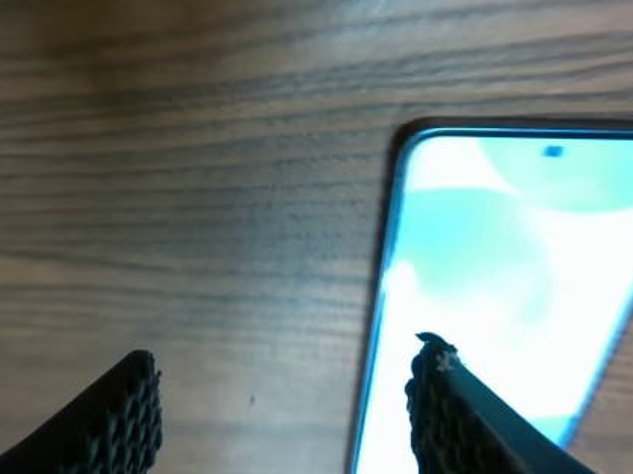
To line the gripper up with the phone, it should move seven centimetres right and one centimetre up.
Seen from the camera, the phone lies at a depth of thirteen centimetres.
